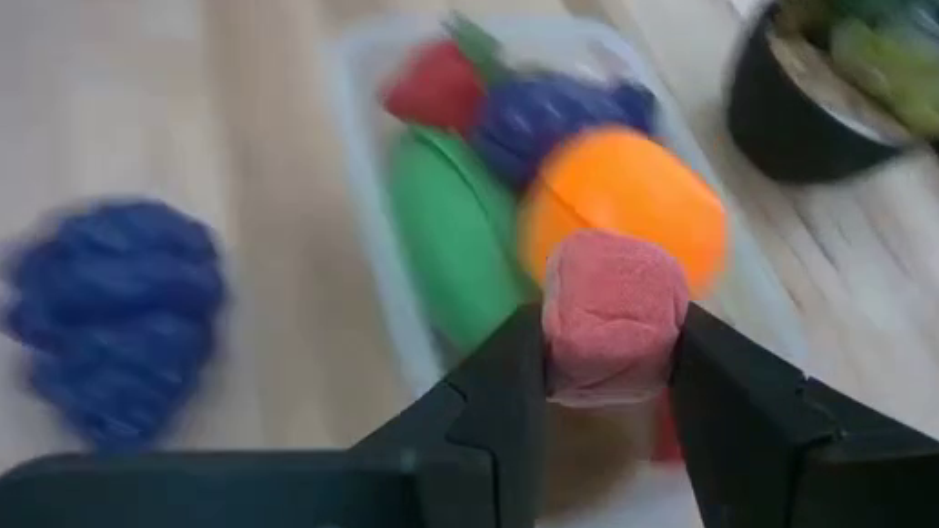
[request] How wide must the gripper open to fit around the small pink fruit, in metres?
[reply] ~0.023 meters
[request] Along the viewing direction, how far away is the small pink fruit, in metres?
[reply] ~0.093 meters
